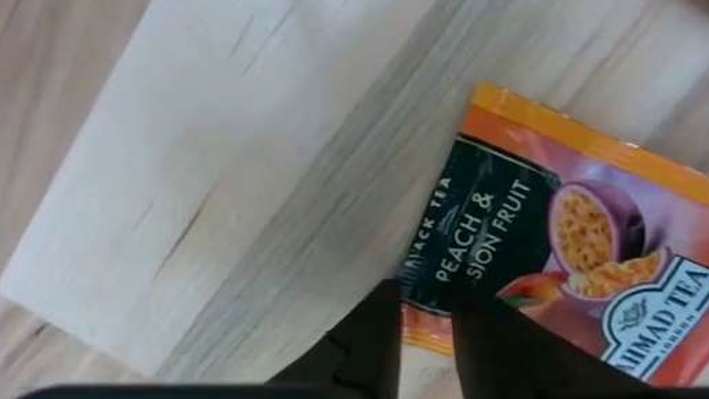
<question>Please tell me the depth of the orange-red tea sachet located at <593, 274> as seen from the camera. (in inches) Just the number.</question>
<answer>3.8</answer>
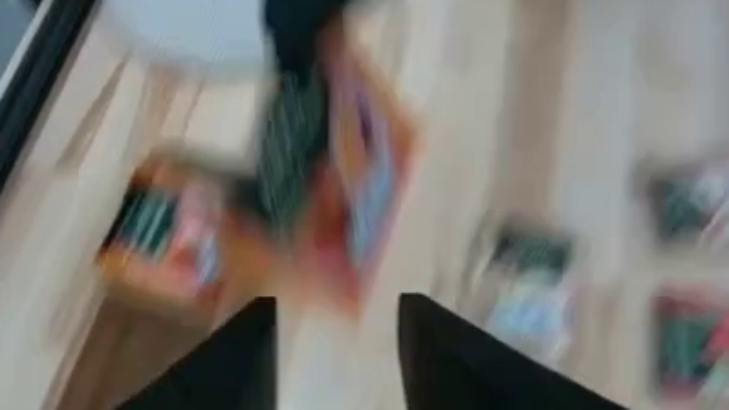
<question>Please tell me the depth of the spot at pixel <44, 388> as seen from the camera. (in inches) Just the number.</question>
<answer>13.0</answer>
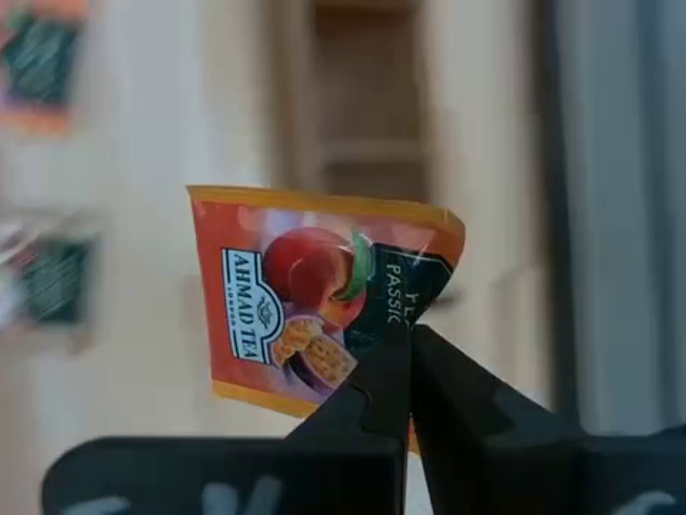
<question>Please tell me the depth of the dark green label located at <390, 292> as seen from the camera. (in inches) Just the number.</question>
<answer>4.3</answer>
